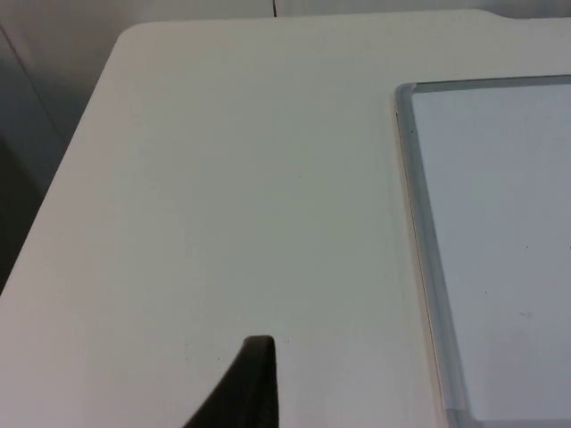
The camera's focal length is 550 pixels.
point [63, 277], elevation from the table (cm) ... 0.0
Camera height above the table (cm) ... 37.7
